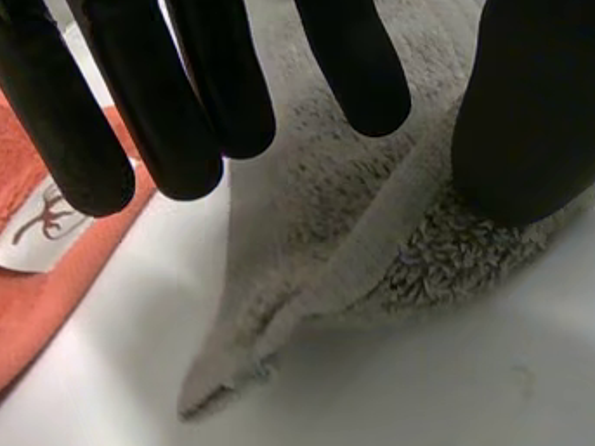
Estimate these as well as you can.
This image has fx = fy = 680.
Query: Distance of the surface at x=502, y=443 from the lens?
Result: 9 centimetres
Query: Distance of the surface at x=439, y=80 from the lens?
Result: 17 centimetres
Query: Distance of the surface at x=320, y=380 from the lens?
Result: 12 centimetres
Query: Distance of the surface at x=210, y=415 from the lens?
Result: 13 centimetres
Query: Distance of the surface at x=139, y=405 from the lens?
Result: 14 centimetres
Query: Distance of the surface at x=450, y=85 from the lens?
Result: 17 centimetres
